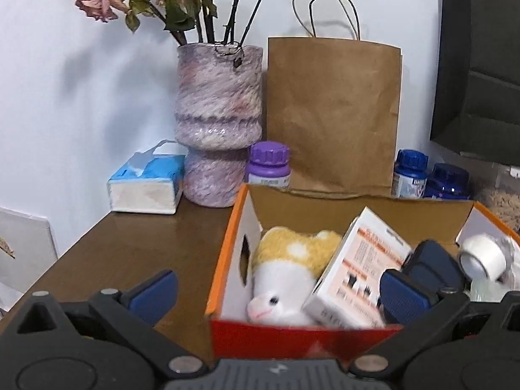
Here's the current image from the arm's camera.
distance from camera to the vase at [219, 105]: 41 cm
the plush toy at [289, 262] vs the box at [148, 183] farther: the box
the vase at [219, 105] width, estimated: 12 cm
